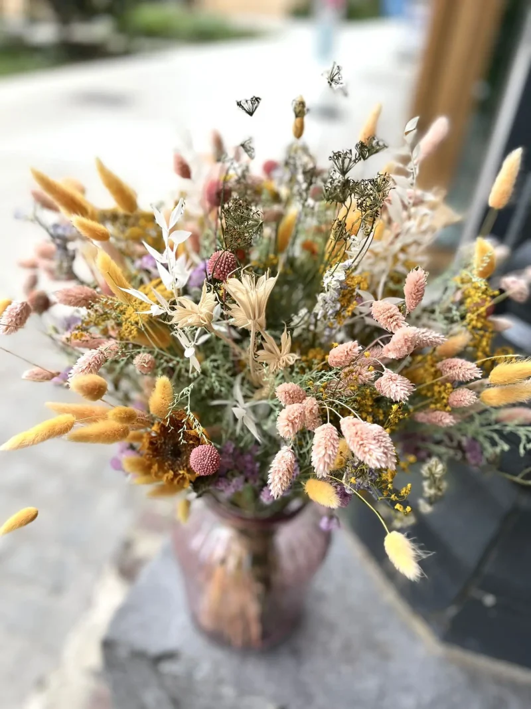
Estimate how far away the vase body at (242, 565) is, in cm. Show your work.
Opposite edges: (173, 542), (330, 542)
Real size ≈ 21.7 cm
Apparent size = 330 − 173 = 157 px
Focal length ≈ 530 px
Depth = focal length × real size / apparent size = 530 × 21.7 / 157 = 73.3 cm
